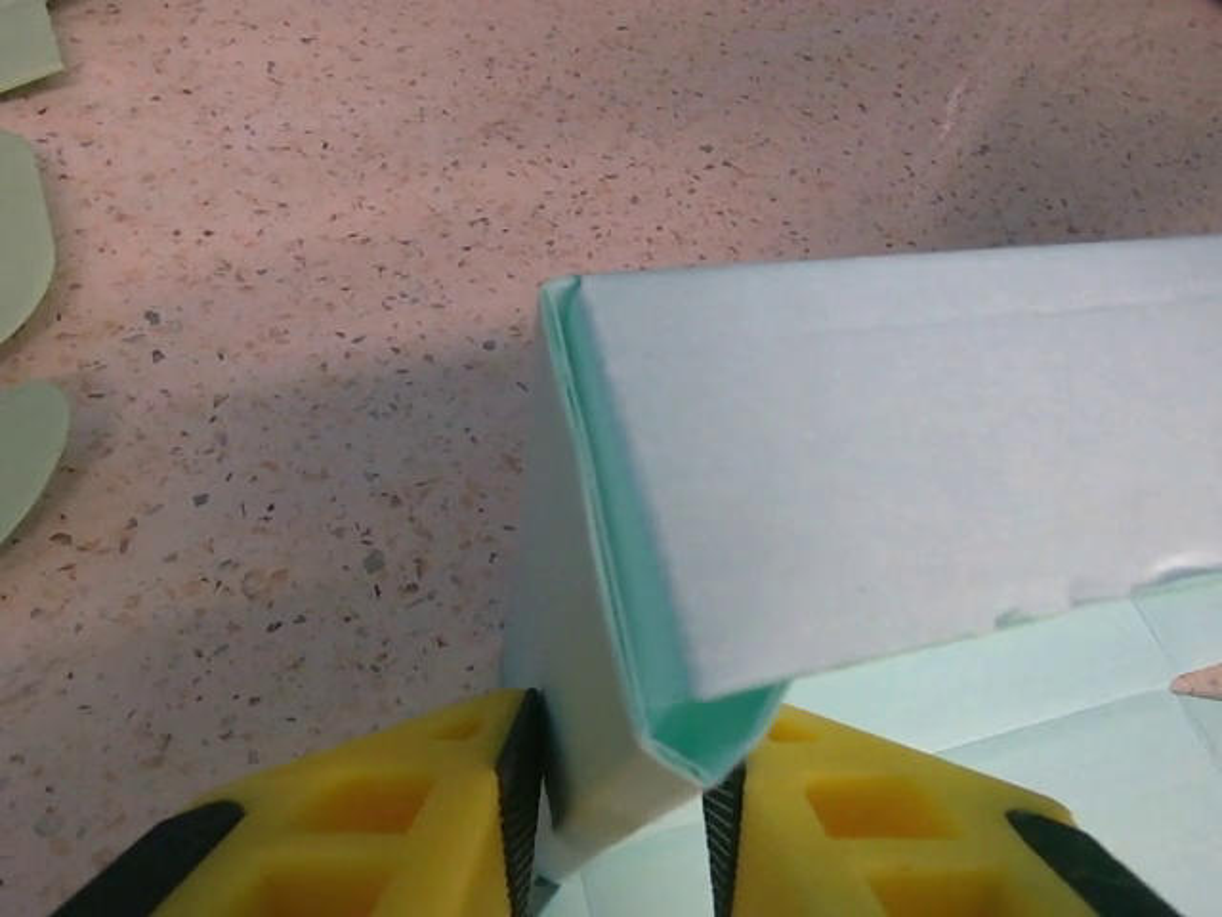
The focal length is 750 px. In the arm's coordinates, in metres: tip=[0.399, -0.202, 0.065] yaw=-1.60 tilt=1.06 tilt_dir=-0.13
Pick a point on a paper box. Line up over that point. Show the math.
Paper box: pixel (821, 467)
Going straight down, the gripper lands at: (621, 730)
Gap right in the picture ≈ 0.010 m
Gap up in the picture ≈ 0.012 m
Picture right, in the arm's axes = (cos(yaw), sin(yaw)) = (cos(-1.60), sin(-1.60)) = (-0.029, -1.000)
Picture up, in the arm's axes = (-sin(yaw), cos(yaw)) = (1.000, -0.029)
Move = gap right · picture right + gap up · picture up = 0.010 · (-0.029, -1.000) + 0.012 · (1.000, -0.029) = (0.012, -0.010) m
Goal = tip + move = (0.399, -0.202) + (0.012, -0.010) = (0.411, -0.212) m
Distance to move = √(0.012² + (-0.010)²) = 0.016 m
Lined up before the move (within 0.02 m)? 0.016 < 0.02, so yes
